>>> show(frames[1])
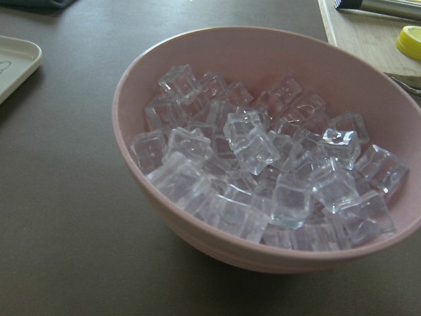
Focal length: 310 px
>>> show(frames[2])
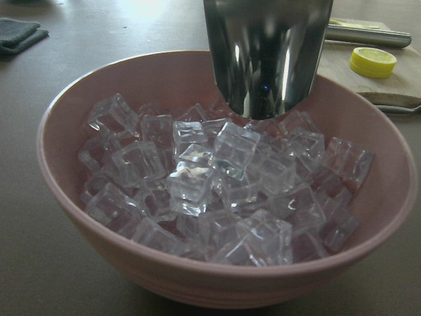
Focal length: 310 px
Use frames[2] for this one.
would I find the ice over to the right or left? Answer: left
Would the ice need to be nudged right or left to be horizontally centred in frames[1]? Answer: left
